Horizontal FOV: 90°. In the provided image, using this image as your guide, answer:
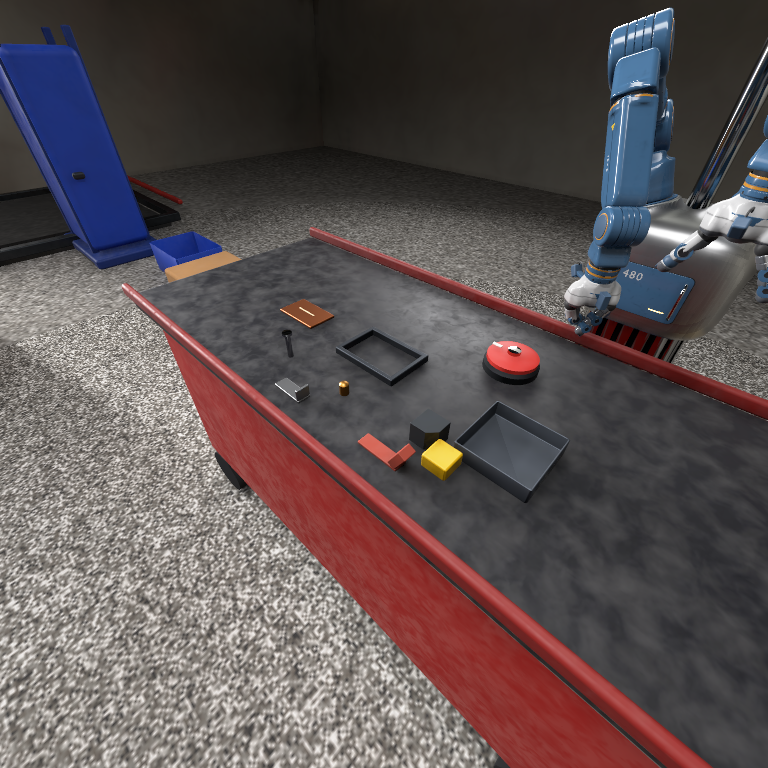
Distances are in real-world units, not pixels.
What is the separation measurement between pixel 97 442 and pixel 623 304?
2132 mm

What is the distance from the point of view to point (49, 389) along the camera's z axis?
201.2 cm

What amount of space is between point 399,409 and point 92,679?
1.21m

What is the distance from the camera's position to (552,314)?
8.726 ft

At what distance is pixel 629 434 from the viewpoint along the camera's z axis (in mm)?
700

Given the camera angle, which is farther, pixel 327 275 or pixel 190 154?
pixel 190 154

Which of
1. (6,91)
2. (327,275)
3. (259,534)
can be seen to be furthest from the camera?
(6,91)

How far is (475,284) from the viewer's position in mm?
2997

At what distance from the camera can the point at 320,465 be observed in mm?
668

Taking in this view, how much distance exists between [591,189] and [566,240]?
1.65 meters

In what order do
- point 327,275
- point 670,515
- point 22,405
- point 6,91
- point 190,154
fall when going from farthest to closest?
point 190,154 > point 6,91 > point 22,405 > point 327,275 > point 670,515

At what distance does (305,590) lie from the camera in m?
1.27

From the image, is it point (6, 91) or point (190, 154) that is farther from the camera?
point (190, 154)

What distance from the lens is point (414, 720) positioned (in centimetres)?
102.6

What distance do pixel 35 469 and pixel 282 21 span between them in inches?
294.32

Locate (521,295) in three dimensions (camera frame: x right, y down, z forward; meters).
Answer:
(1.029, -0.662, 2.867)

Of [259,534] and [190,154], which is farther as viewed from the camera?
[190,154]

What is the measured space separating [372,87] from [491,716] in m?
7.69

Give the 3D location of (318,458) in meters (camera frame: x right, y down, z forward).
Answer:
(-0.108, 0.123, 0.630)

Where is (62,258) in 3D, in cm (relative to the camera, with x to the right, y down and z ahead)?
(-275.3, -107.5, 328.2)

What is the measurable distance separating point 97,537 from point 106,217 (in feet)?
9.22

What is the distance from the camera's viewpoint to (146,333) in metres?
2.42

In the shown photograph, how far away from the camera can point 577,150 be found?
467.6cm
